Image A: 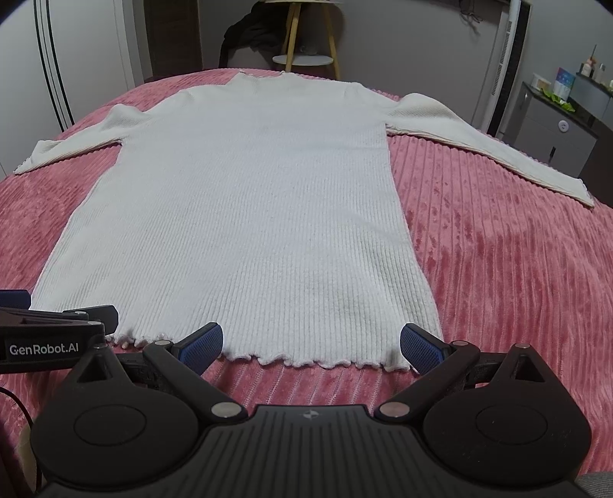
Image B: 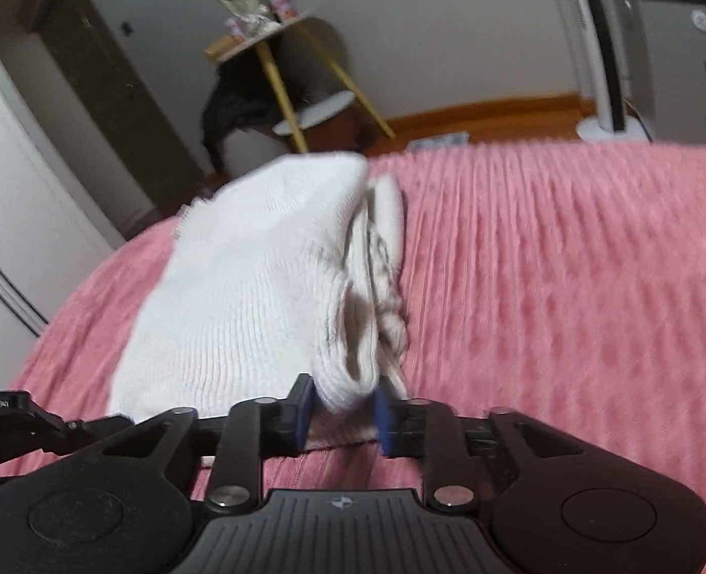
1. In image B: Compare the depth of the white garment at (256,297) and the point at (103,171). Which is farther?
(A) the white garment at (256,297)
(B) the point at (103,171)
B
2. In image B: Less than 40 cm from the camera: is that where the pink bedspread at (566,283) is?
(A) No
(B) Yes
B
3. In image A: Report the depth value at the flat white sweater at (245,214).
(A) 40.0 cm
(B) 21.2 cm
B
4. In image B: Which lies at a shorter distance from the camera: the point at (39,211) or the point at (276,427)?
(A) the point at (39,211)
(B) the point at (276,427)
B
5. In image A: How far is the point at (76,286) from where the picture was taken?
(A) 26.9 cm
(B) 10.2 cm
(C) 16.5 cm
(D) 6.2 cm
C
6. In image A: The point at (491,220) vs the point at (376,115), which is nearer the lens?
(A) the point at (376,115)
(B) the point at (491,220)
B
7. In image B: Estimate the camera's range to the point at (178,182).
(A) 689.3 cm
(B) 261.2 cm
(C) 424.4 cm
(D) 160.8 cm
B
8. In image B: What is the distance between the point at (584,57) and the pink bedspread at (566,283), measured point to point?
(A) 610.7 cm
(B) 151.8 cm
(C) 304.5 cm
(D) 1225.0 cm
B
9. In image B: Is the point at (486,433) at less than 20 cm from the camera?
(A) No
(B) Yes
B
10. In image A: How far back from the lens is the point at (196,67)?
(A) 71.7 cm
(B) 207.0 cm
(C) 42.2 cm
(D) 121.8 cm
B
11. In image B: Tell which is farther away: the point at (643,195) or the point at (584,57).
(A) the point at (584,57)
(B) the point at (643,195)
A
